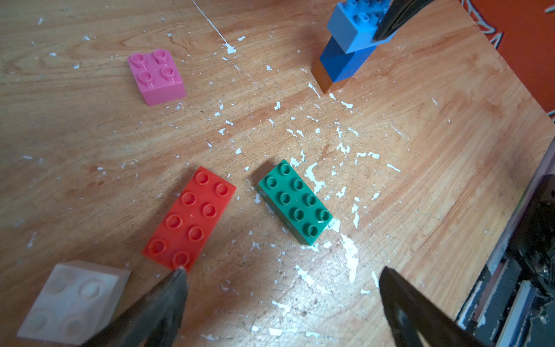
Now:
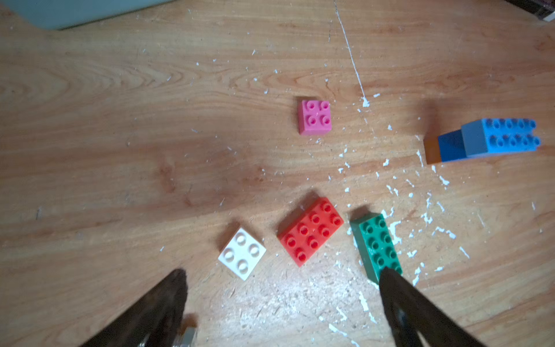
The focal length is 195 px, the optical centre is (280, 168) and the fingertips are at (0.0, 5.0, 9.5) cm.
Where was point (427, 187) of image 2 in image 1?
[332, 117]
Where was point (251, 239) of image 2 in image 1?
[85, 275]
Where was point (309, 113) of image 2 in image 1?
[141, 69]
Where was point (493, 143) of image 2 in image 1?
[358, 20]
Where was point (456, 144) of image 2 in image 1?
[335, 53]
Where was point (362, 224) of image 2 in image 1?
[262, 181]
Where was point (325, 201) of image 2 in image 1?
[198, 171]
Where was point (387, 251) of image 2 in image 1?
[304, 199]
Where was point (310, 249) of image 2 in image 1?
[192, 243]
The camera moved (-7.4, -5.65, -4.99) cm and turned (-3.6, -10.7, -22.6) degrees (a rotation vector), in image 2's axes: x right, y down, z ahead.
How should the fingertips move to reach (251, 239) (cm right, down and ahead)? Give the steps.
Same point in image 1: (85, 275)
Lens distortion: small
Without the rotation = (85, 275) rotated by (3.6, 10.7, 22.6) degrees = (131, 183)
Shift in x = 131 − 251 = -120 px
Pixels from centre = 131 − 280 = -149 px
Depth = (focal length × move right − pixels from centre × move ahead) ÷ shift = (195 × (-7.4) − (-149) × (-4.99)) ÷ (-120) = (-1443 − 743.51) ÷ (-120) = -2186.51 ÷ (-120) = 18.2 cm
Right of the camera ≈ -2.7 cm
Down from the camera ≈ 6.3 cm
From the fingertips = (right, down, depth) − fingertips = (-2.7, 6.3, 18.2) − (0.0, 5.0, 9.5) = (-2.7, 1.3, 8.7) cm
Between the fingers? no
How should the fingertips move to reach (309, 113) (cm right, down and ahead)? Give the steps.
Same point in image 1: (141, 69)
Lens distortion: small
Without the rotation = (141, 69) rotated by (3.6, 10.7, 22.6) degrees = (231, 25)
Shift in y = 25 − 113 = -88 px
Pixels from centre = 25 − 168 = -143 px
Depth = (focal length × move down − pixels from centre × move ahead) ÷ shift = (195 × (-5.65) − (-143) × (-4.99)) ÷ (-88) = (-1101.75 − 713.57) ÷ (-88) = -1815.32 ÷ (-88) = 20.6 cm
Right of the camera ≈ 3.1 cm
Down from the camera ≈ -5.4 cm
From the fingertips = (right, down, depth) − fingertips = (3.1, -5.4, 20.6) − (0.0, 5.0, 9.5) = (3.1, -10.4, 11.1) cm
Between the fingers? no
